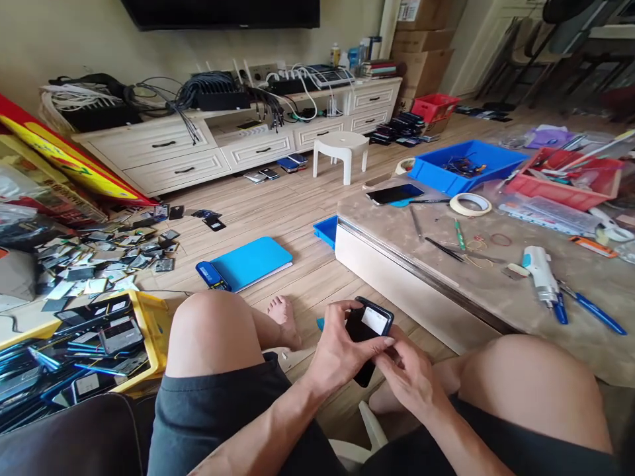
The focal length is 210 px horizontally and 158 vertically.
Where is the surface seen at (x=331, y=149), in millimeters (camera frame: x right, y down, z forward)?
(81, -657, 1160)

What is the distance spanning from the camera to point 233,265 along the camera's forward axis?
2.932 ft

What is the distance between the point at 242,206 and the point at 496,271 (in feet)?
3.89

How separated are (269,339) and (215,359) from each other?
214 mm

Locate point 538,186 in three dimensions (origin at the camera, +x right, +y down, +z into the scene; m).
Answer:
(0.610, -0.187, 0.557)

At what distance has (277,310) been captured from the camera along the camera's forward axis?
2.434ft

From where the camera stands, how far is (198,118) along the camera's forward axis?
1022mm

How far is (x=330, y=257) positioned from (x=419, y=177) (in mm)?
544

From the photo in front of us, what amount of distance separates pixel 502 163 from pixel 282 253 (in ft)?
2.94

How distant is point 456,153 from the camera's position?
728 mm

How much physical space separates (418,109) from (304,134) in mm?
1004

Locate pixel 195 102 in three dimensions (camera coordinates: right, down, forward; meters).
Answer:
(-0.585, -0.861, 0.999)

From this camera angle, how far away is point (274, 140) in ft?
4.37

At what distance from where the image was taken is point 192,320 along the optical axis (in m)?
0.30

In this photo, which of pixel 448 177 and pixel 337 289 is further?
pixel 337 289

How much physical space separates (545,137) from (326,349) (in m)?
1.24

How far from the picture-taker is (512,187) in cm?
58.9

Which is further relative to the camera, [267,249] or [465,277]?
[267,249]

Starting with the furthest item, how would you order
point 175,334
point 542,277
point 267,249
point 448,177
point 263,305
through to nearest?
point 267,249
point 263,305
point 448,177
point 542,277
point 175,334

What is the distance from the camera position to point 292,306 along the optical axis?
77.3 cm

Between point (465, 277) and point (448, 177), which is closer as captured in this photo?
point (465, 277)

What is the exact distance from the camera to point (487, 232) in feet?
1.68

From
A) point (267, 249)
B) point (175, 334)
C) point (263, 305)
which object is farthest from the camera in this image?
point (267, 249)
